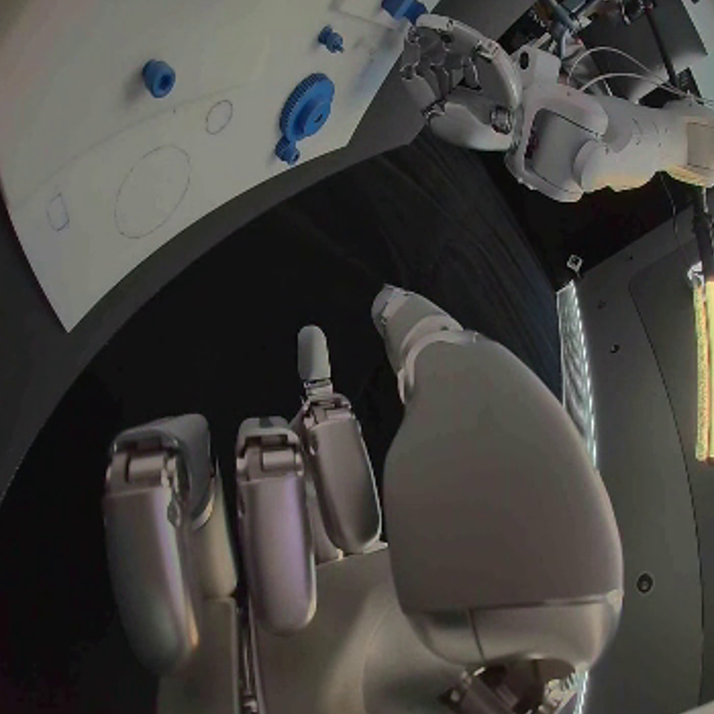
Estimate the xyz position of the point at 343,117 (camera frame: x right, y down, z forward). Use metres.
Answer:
(-0.023, -0.248, 0.309)

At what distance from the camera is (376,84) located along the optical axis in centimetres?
29.5

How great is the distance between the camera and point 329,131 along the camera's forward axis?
0.313 metres

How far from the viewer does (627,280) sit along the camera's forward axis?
1.516 m

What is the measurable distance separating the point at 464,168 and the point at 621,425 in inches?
70.76

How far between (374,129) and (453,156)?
1.773 m

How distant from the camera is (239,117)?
0.583 feet

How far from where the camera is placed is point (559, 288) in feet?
7.736

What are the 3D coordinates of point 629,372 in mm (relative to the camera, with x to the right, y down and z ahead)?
(1653, 29, 1151)

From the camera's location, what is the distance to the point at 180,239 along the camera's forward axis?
242 millimetres

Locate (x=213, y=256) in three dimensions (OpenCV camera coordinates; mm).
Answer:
(-174, -99, 303)

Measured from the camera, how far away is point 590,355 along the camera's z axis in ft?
4.995

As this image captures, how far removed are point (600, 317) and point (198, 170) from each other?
2.484 m

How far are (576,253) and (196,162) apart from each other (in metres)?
3.066

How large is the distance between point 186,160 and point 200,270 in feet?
0.470

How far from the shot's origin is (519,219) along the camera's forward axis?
233.7cm

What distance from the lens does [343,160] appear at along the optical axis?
456 mm

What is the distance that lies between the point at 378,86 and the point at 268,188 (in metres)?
0.179
